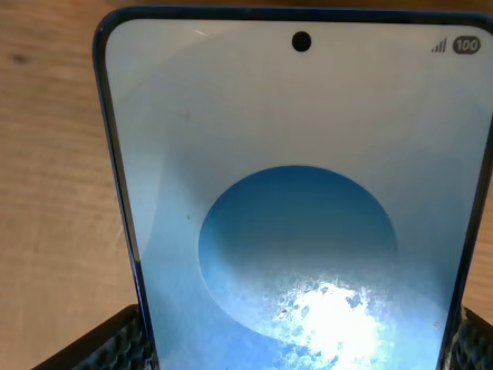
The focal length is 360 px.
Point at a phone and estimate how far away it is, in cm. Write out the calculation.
Pixel: (305, 120)
Endpoints: (121, 203), (482, 207)
Span in pixels = sqrt((482 - 121)**2 + (207 - 203)**2) = 361 px
Actual span ~ 7.7 cm
Distance from the camera = focal length * actual span / span in pixels = 360 * 7.7 / 361 = 7.7 cm
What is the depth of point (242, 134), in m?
0.07
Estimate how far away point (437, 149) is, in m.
0.07
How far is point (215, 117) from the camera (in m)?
0.07
